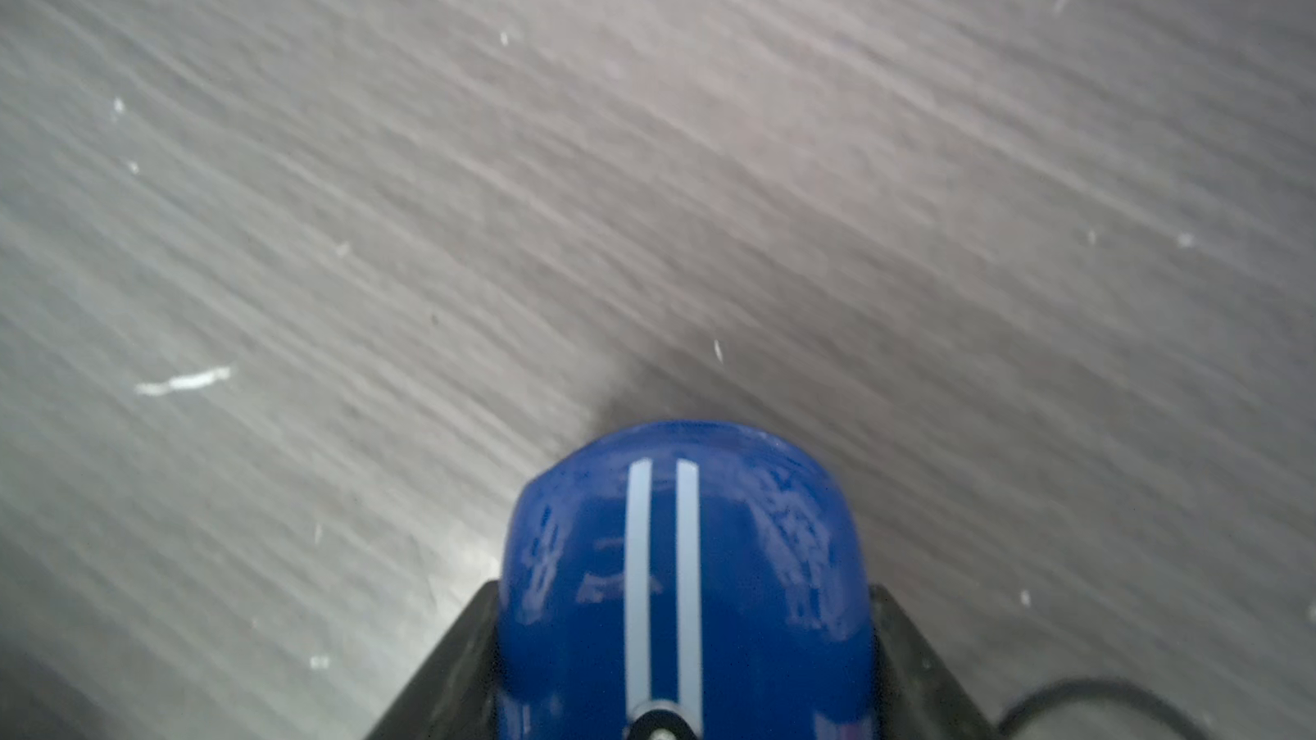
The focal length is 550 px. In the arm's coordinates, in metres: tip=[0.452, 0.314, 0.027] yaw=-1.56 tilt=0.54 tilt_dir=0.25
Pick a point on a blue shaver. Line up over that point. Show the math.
Blue shaver: pixel (682, 612)
Where the gripper would land: (713, 612)
Offset right in the picture ≈ -0.001 m
Offset up in the picture ≈ 0.012 m
Picture right, in the arm's axes = (cos(yaw), sin(yaw)) = (cos(-1.56), sin(-1.56)) = (0.011, -1.000)
Picture up, in the arm's axes = (-sin(yaw), cos(yaw)) = (1.000, 0.011)
Move = offset right × picture right + offset up × picture up = -0.001 × (0.011, -1.000) + 0.012 × (1.000, 0.011) = (0.012, 0.001) m
Goal = tip + move = (0.452, 0.314) + (0.012, 0.001) = (0.464, 0.315) m
Distance to move = √(0.012² + 0.001²) = 0.012 m
Lined up before the move (within 0.02 m)? 0.012 < 0.02, so yes
